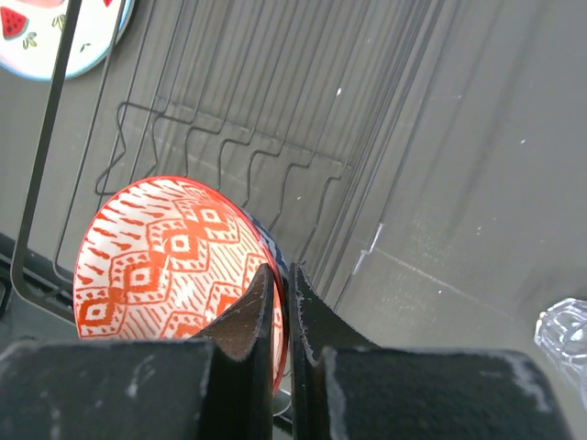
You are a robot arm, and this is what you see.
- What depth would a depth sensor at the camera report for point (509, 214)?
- About 32.1 centimetres.
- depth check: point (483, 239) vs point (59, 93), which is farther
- Point (483, 239).
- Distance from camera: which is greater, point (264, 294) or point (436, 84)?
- Point (436, 84).
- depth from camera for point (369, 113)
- About 33.4 centimetres.
